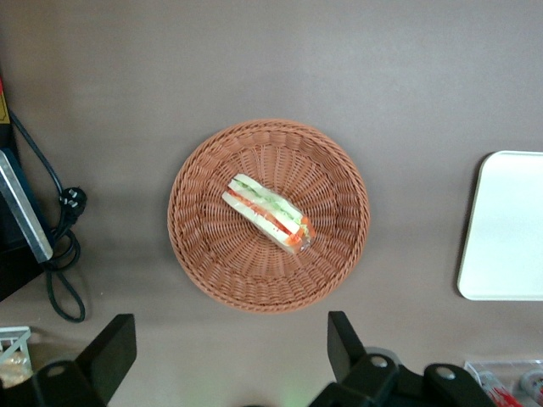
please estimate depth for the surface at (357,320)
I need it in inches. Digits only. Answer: 23.3
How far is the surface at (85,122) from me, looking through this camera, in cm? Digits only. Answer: 47.9
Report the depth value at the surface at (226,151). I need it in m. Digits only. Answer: 0.478
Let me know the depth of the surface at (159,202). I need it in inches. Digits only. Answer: 20.3
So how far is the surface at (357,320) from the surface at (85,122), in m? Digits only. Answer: 0.551
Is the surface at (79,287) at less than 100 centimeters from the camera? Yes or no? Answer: Yes
